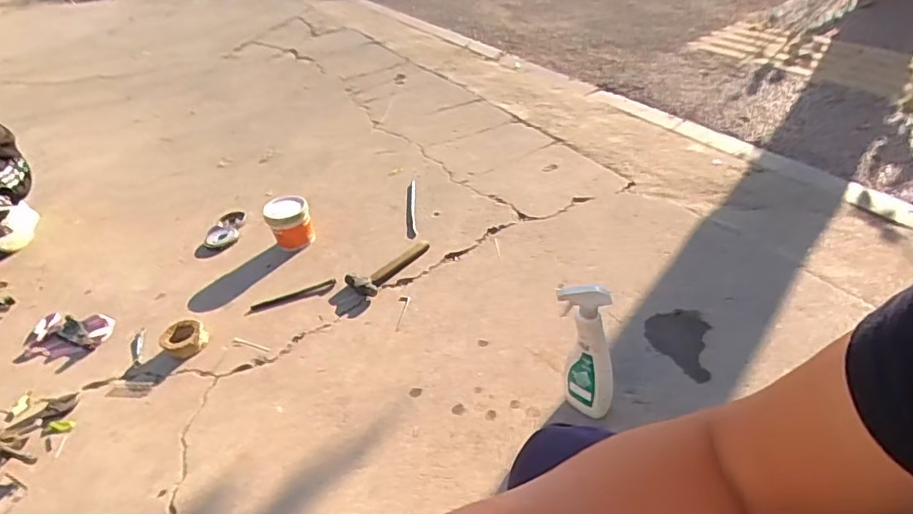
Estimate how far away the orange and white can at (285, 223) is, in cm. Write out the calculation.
Opposite edges: (282, 196), (294, 250)
Real span ≈ 16.3 cm
Apparent span = sqrt((294 - 282)^2 + (250 - 196)^2) = 55 px
Focal length ≈ 540 px
Distance from the camera = focal length * real span / apparent span = 540 * 16.3 / 55 = 160.0 cm
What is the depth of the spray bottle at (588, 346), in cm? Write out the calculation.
Opposite edges: (584, 285), (587, 416)
Real span ≈ 23.4 cm
Apparent span = sqrt((587 - 584)^2 + (416 - 285)^2) = 131 px
Distance from the camera = focal length * real span / apparent span = 540 * 23.4 / 131 = 96.5 cm
